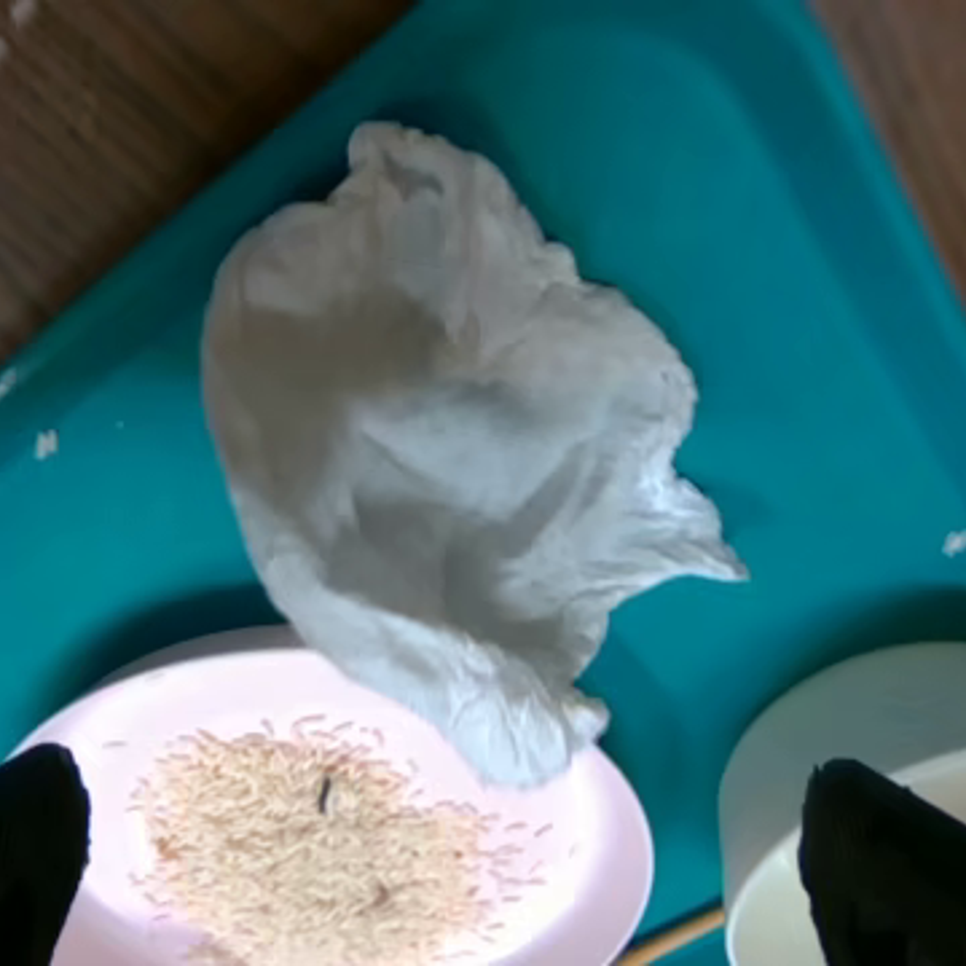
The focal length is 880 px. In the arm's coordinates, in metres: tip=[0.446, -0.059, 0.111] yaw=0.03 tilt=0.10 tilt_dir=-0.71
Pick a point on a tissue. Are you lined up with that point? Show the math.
Tissue: at (449, 390)
Where the gripper would land: (411, 413)
Offset right in the image ≈ 0.008 m
Offset up in the image ≈ 0.005 m
Image right, in the arm's axes = (cos(yaw), sin(yaw)) = (cos(0.03), sin(0.03)) = (1.000, 0.030)
Image up, in the arm's axes = (-sin(yaw), cos(yaw)) = (-0.030, 1.000)
Move = offset right × image right + offset up × image up = 0.008 × (1.000, 0.030) + 0.005 × (-0.030, 1.000) = (0.008, 0.005) m
Target = tip + move = (0.446, -0.059) + (0.008, 0.005) = (0.454, -0.054) m
Length of the move = √(0.008² + 0.005²) = 0.009 m
Lined up (within 0.02 m)? 0.009 < 0.02, so yes
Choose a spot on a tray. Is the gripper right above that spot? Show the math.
Tray: at (664, 116)
Where the gripper would land: (411, 413)
Offset right in the image ≈ 0.048 m
Offset up in the image ≈ 0.057 m
Image right, in the arm's axes = (cos(yaw), sin(yaw)) = (cos(0.03), sin(0.03)) = (1.000, 0.030)
Image up, in the arm's axes = (-sin(yaw), cos(yaw)) = (-0.030, 1.000)
Move = offset right × image right + offset up × image up = 0.048 × (1.000, 0.030) + 0.057 × (-0.030, 1.000) = (0.046, 0.058) m
Target = tip + move = (0.446, -0.059) + (0.046, 0.058) = (0.492, -0.001) m
Length of the move = √(0.046² + 0.058²) = 0.074 m
Lined up (within 0.02 m)? 0.074 ≥ 0.02, so no
